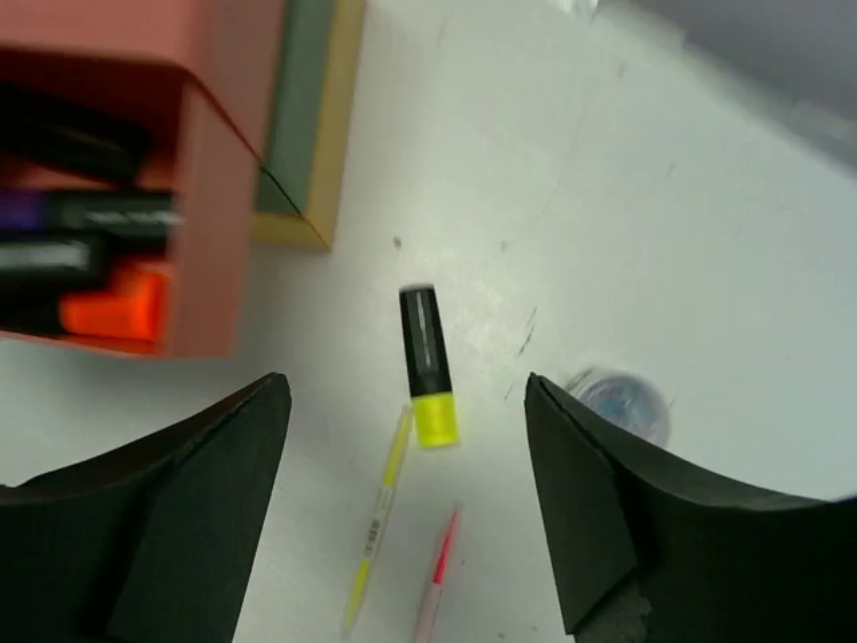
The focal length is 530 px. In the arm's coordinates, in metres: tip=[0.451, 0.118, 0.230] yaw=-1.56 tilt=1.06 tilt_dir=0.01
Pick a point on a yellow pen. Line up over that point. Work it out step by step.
Yellow pen: pixel (403, 432)
Spot straight below the gripper: (417, 406)
Offset right in the picture ~ -0.009 m
Offset up in the picture ~ -0.017 m
Picture right, in the arm's axes = (cos(yaw), sin(yaw)) = (cos(-1.56), sin(-1.56)) = (0.011, -1.000)
Picture up, in the arm's axes = (-sin(yaw), cos(yaw)) = (1.000, 0.011)
Move = offset right * picture right + offset up * picture up = -0.009 * (0.011, -1.000) + (-0.017) * (1.000, 0.011) = (-0.017, 0.009) m
Goal = tip + move = (0.451, 0.118) + (-0.017, 0.009) = (0.434, 0.127) m
Length of the move = sqrt((-0.017)**2 + 0.009**2) = 0.019 m
Lined up to begin with (within 0.02 m)? 0.019 < 0.02, so yes
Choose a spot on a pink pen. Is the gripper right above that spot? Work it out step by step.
Pink pen: pixel (430, 606)
Spot straight below the gripper: (417, 406)
Offset right in the picture ~ 0.010 m
Offset up in the picture ~ -0.127 m
Picture right, in the arm's axes = (cos(yaw), sin(yaw)) = (cos(-1.56), sin(-1.56)) = (0.011, -1.000)
Picture up, in the arm's axes = (-sin(yaw), cos(yaw)) = (1.000, 0.011)
Move = offset right * picture right + offset up * picture up = 0.010 * (0.011, -1.000) + (-0.127) * (1.000, 0.011) = (-0.127, -0.011) m
Goal = tip + move = (0.451, 0.118) + (-0.127, -0.011) = (0.324, 0.107) m
Length of the move = sqrt((-0.127)**2 + (-0.011)**2) = 0.127 m
Lined up (within 0.02 m)? 0.127 >= 0.02, so no
